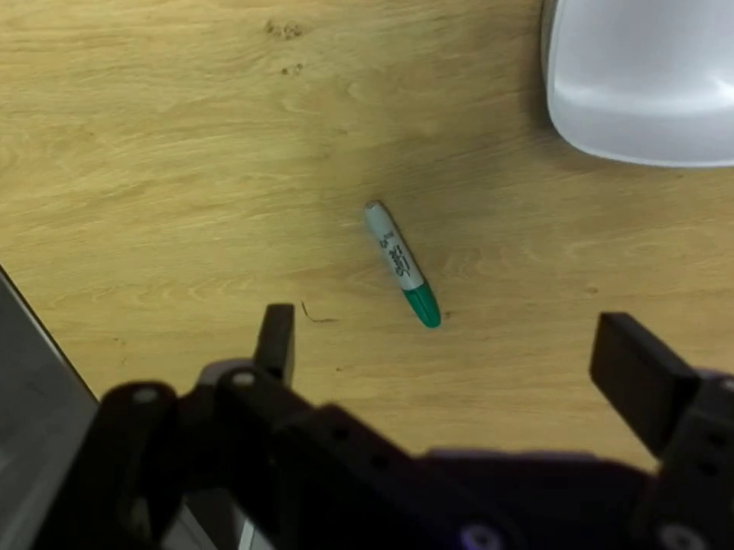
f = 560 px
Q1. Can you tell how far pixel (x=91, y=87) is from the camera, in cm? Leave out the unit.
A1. 40.2

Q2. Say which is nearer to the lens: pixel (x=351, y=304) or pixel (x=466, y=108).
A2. pixel (x=466, y=108)

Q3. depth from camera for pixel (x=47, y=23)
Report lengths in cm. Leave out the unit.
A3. 37.5

